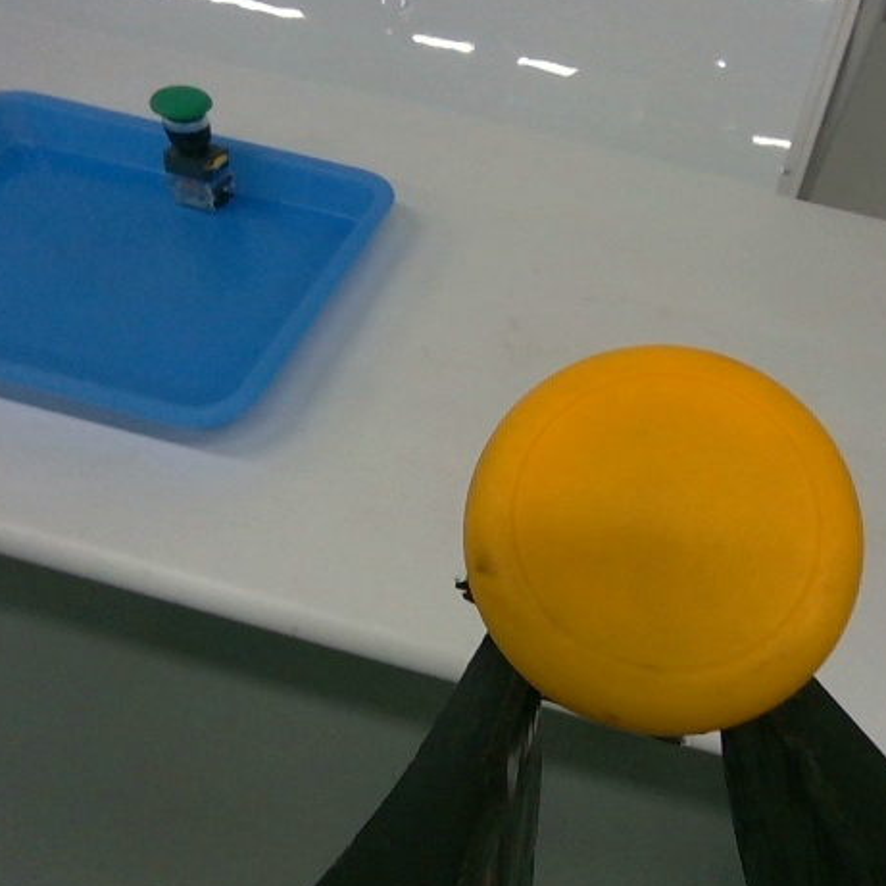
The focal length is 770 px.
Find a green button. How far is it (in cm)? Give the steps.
Position in the image: (179, 102)
Edge pixels: (150, 103), (210, 103)
Size in pixels = 210 − 150 = 60 px
Real size ≈ 3.7 cm
Depth = focal length × real size ÷ size in pixels = 770 × 3.7 ÷ 60 = 47.5 cm
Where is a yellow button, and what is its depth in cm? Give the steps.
Position in the image: (665, 544)
Edge pixels: (465, 511), (859, 568)
Size in pixels = √((859 − 465)² + (568 − 511)²) = 398 px
Real size ≈ 3.7 cm
Depth = focal length × real size ÷ size in pixels = 770 × 3.7 ÷ 398 = 7.2 cm
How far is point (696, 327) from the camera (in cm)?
53.8
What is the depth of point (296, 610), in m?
0.364
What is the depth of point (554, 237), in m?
0.586
